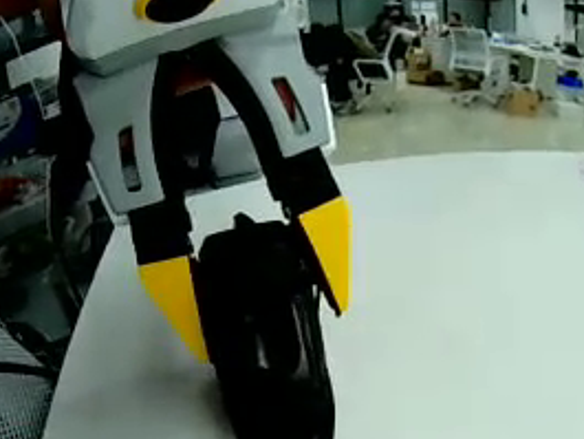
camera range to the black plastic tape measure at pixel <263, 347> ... 17.2 centimetres.
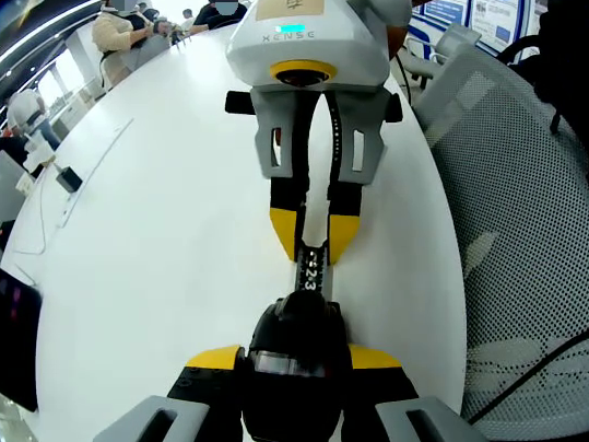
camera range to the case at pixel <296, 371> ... 7.1 centimetres.
